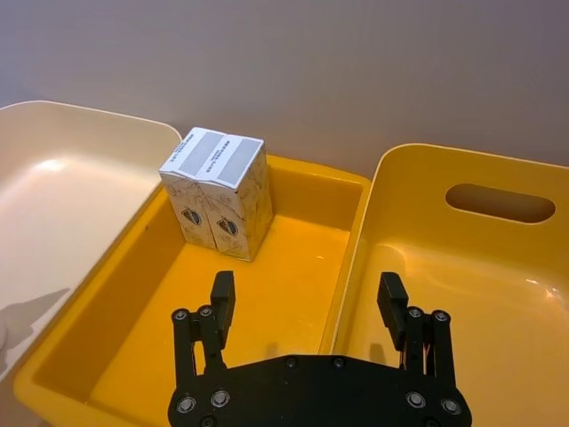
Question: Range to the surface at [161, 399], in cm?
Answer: 26.4

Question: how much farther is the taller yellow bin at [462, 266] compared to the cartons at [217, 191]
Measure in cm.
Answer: 5.4

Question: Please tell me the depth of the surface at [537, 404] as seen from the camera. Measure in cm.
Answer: 25.4

